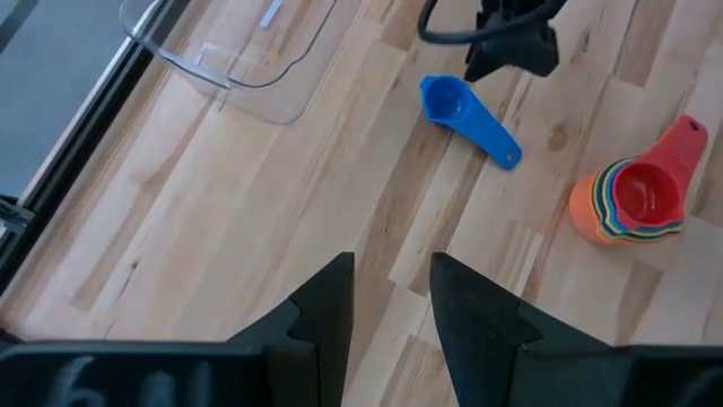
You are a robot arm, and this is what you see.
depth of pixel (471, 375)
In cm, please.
7.7 cm
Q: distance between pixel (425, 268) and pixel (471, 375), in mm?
311 mm
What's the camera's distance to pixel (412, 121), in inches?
16.4 in
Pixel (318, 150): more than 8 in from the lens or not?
yes
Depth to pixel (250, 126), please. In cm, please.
41.8 cm
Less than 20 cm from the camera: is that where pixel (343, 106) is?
no
